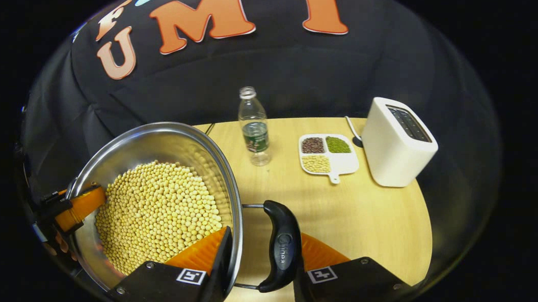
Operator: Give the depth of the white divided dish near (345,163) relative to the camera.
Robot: about 36.5 cm
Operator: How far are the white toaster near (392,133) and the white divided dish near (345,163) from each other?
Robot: about 15.6 cm
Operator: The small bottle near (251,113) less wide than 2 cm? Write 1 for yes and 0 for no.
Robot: 0
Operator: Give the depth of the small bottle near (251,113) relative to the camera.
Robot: about 31.7 cm
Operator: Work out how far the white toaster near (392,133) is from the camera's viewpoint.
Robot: about 23.3 cm
